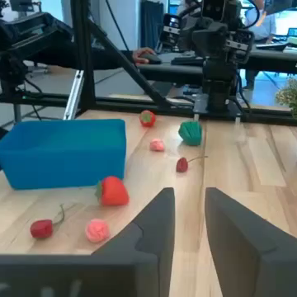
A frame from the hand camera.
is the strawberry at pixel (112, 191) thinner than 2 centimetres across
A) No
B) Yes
A)
